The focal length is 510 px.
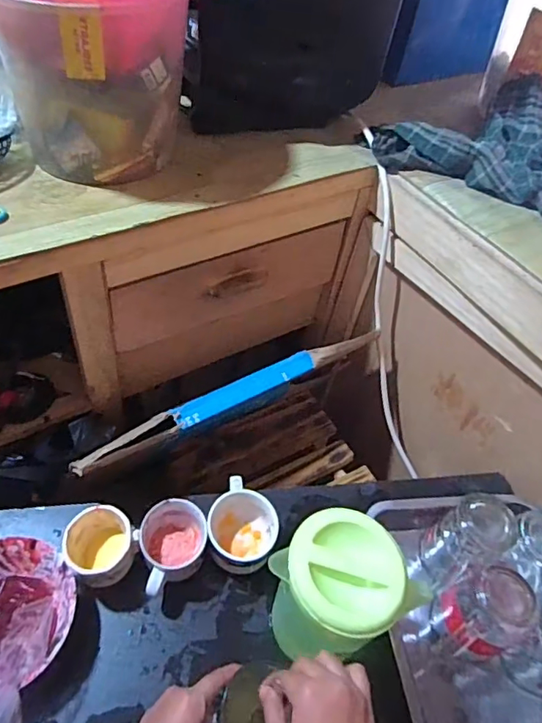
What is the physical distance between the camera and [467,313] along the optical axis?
76.0cm

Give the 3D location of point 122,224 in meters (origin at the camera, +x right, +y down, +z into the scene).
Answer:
(-0.186, -0.172, 0.616)

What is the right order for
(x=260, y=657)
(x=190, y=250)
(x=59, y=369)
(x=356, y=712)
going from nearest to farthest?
(x=356, y=712) < (x=260, y=657) < (x=190, y=250) < (x=59, y=369)

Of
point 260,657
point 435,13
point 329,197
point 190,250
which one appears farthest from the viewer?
point 435,13

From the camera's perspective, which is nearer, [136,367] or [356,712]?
[356,712]

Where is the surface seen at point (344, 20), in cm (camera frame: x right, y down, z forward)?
(10.2, -47.4, 68.2)

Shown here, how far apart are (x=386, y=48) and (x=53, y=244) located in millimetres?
574

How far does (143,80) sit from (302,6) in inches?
9.70

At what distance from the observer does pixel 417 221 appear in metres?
0.767

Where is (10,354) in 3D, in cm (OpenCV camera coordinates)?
(-42.7, -1.3, 81.6)

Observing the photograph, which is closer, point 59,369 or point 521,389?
point 521,389

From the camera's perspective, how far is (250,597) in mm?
668

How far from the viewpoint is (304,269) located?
89.8cm

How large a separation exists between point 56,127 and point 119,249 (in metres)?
0.175

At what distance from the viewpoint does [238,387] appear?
30.80 inches

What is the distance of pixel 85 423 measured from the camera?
28.46 inches

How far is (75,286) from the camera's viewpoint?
641 millimetres

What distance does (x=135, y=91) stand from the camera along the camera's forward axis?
0.600 m

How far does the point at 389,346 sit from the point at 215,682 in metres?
0.605

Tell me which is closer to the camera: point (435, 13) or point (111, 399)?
point (111, 399)

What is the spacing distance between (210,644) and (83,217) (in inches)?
21.13

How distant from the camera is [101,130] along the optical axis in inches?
24.57

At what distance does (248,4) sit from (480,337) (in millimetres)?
555
